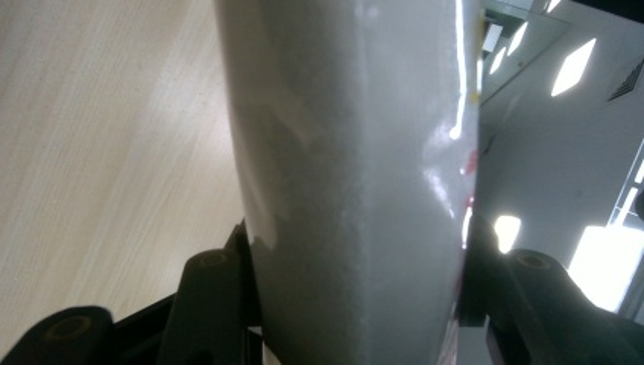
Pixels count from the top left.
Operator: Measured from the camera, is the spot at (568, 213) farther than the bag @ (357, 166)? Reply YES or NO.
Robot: YES.
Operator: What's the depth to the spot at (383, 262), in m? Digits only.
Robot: 0.064
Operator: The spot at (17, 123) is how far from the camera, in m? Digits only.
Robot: 0.139
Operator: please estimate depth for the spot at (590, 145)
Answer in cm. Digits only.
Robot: 249.4
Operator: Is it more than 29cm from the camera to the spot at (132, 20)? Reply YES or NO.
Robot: NO.
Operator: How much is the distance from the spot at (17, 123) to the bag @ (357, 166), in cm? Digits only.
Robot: 15.9
